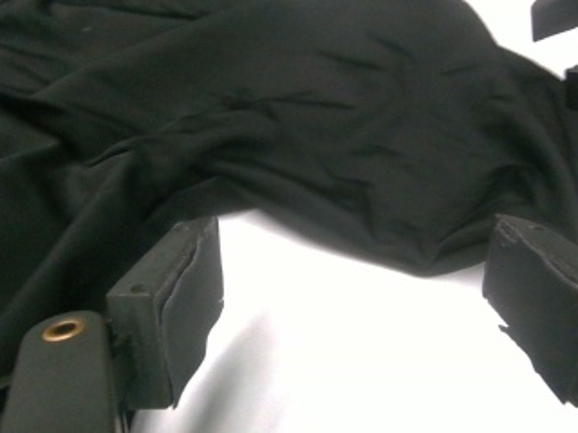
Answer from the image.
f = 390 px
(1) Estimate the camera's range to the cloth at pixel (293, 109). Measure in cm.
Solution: Approximately 18.1 cm
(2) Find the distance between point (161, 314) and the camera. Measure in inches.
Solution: Approximately 2.6 in
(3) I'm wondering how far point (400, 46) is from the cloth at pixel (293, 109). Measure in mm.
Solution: Approximately 86 mm
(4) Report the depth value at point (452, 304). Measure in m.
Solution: Approximately 0.154 m
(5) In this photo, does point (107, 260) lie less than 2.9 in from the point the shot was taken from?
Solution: No
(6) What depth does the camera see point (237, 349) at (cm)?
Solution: Approximately 13.4 cm
